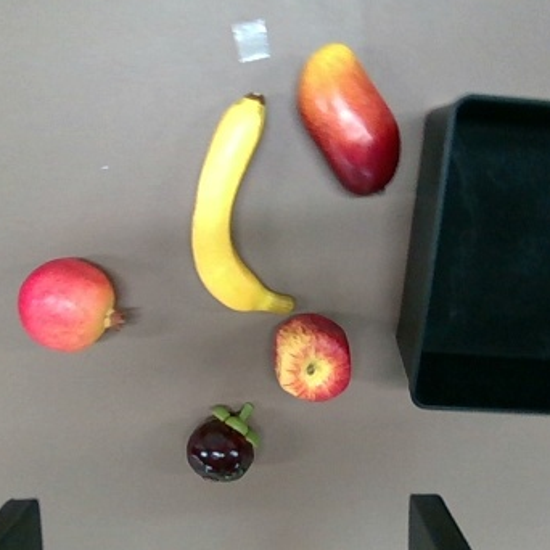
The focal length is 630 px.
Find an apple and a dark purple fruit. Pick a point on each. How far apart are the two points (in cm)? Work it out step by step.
Apple: at (312, 344), depth ≈ 51.7 cm
Dark purple fruit: at (222, 444), depth ≈ 55.4 cm
Offset across the image ≈ 12.1 cm
Depth offset = 55.4 − 51.7 = 3.7 cm
Distance = √(offset across the image² + depth offset²) = √(12.1² + 3.7²) = 12.7 cm
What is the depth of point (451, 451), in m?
0.616
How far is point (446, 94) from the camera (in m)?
0.524
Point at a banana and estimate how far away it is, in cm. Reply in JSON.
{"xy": [229, 280], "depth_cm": 53.0}
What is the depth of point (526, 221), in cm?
55.4
